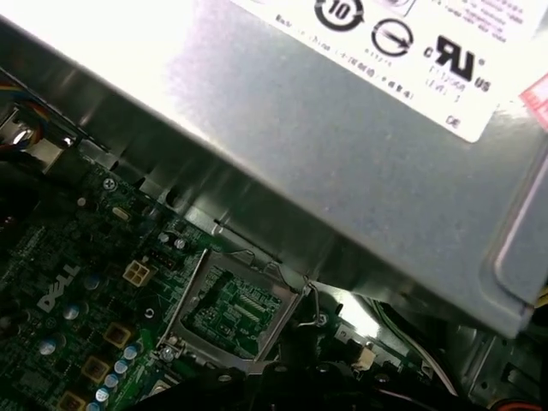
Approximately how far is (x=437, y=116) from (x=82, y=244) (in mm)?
183

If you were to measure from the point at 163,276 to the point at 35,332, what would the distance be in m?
0.07

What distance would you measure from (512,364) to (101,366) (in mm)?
218

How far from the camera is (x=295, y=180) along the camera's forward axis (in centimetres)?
4.3

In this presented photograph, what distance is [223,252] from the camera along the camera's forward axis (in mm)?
182

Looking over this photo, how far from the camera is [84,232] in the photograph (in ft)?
0.58

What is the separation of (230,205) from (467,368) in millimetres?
182

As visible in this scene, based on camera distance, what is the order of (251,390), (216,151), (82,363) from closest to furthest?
1. (216,151)
2. (251,390)
3. (82,363)

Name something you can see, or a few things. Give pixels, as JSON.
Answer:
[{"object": "thin lever wire", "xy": [315, 304]}]

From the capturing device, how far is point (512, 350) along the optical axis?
18.8 cm

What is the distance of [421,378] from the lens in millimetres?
174

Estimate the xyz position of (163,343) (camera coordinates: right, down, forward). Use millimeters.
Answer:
(-56, 68, 171)

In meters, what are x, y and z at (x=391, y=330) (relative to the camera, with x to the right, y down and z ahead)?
(0.063, 0.064, 0.180)

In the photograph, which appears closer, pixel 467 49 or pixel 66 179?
pixel 467 49

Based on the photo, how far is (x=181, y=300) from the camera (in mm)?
175

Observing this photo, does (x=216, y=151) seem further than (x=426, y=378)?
No

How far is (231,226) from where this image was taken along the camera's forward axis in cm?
17.2

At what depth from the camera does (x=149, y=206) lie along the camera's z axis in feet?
0.60
